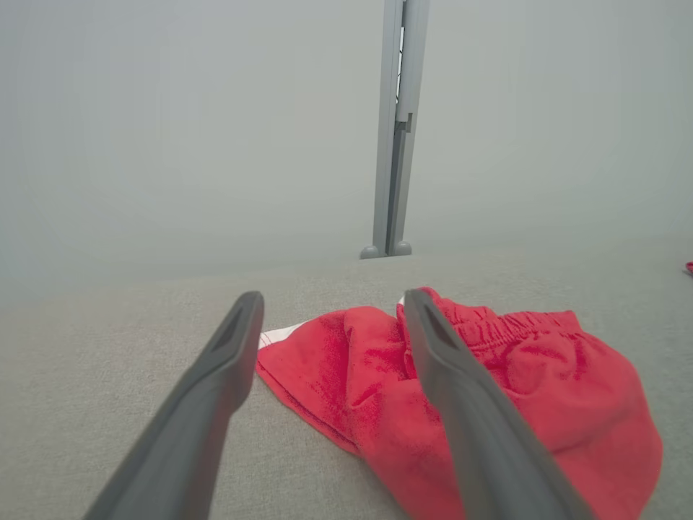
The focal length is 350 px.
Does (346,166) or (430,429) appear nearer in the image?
(430,429)

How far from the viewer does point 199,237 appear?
674 millimetres

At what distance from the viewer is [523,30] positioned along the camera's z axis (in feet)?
2.012

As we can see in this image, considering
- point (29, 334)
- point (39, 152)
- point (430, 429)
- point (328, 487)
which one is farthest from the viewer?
point (39, 152)

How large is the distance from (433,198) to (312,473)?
0.624 meters

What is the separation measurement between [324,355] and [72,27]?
0.605m

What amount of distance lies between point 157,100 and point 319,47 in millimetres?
270

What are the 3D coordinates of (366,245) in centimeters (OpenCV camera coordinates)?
(4.2, -2.8, 74.9)

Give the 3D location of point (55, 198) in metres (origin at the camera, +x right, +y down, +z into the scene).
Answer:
(-0.501, -0.107, 0.595)

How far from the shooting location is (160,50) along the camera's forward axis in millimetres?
531

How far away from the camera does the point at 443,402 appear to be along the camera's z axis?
0.251ft

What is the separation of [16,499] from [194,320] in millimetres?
169

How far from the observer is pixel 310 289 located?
371 mm

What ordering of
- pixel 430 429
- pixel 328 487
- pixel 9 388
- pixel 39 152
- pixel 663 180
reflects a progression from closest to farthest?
pixel 430 429 → pixel 328 487 → pixel 9 388 → pixel 39 152 → pixel 663 180

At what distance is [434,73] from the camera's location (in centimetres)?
62.4

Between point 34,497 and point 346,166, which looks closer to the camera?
point 34,497

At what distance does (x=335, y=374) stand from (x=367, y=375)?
0.041 metres

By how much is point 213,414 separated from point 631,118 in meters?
0.936

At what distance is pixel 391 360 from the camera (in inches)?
8.80

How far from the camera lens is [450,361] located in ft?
0.252

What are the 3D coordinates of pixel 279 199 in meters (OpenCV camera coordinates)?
(-0.125, -0.112, 0.669)

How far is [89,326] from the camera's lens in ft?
1.045

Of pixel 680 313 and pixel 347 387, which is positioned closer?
pixel 347 387
